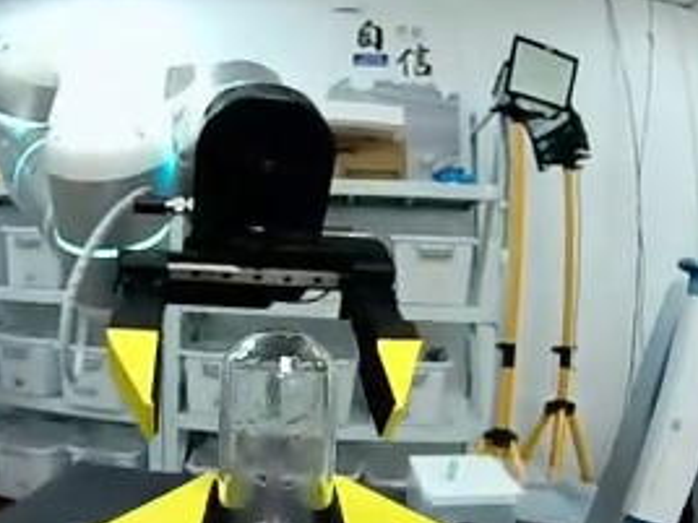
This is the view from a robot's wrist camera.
<question>I'd like the distance from the camera to pixel (644,53). Answer in a sentence.</question>
<answer>The camera is separated from pixel (644,53) by 2.46 metres.</answer>
<question>I want to know how far pixel (399,245) is from pixel (389,217). Answer in a sentence.</question>
<answer>The segment joining pixel (399,245) and pixel (389,217) has a length of 0.49 metres.</answer>
<question>How much distance separates the camera from pixel (251,279)? Answer in a sentence.</question>
<answer>From the lens, pixel (251,279) is about 0.27 metres away.</answer>
<question>Tell me the distance from the viewpoint to pixel (389,217). Answer in a sentence.</question>
<answer>The camera is separated from pixel (389,217) by 2.31 metres.</answer>
